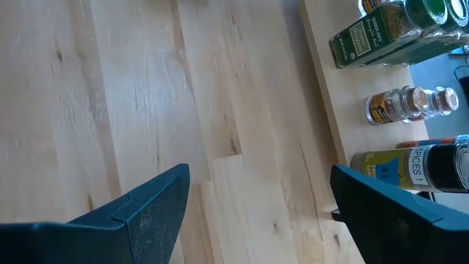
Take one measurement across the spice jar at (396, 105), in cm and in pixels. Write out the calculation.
Physical size ≈ 4.0 cm
Edges: (392, 89), (400, 120)
Size in pixels = √((400 - 392)² + (120 - 89)²) = 32 px
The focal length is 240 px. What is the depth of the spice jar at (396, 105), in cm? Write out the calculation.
Depth = focal length · physical size / size in pixels = 240 · 4.0 / 32 = 30.0 cm
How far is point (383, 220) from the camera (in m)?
0.072
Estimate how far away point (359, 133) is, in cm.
30.5
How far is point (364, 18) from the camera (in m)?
0.260
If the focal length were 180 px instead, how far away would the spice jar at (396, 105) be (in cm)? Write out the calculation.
Depth = focal length · physical size / size in pixels = 180 · 4.0 / 32 = 22.5 cm
